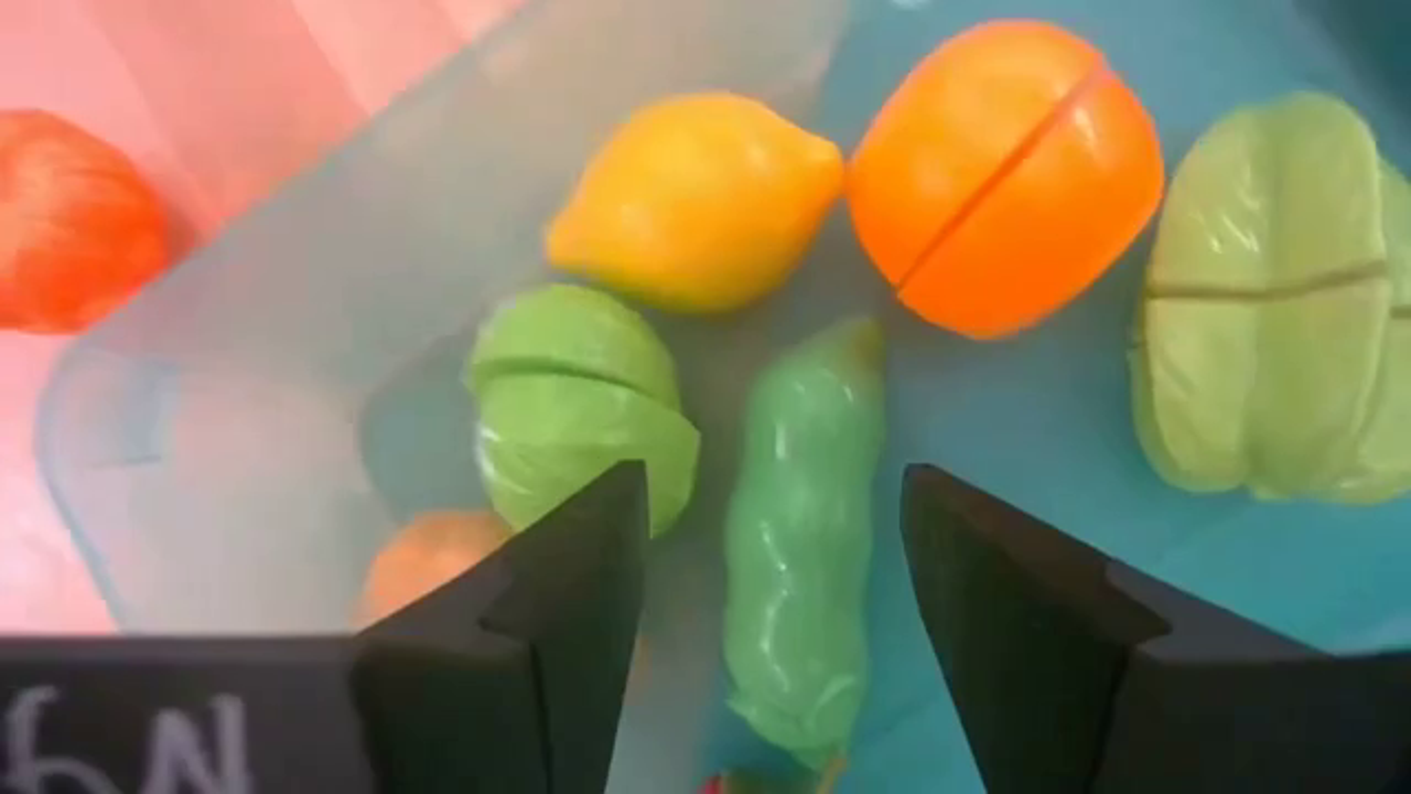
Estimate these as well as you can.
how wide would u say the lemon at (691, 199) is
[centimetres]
4.5
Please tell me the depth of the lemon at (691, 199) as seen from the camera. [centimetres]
13.5
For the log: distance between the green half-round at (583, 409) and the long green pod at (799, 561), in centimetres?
4.9
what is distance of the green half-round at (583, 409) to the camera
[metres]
0.131
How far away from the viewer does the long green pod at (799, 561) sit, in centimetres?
13.3
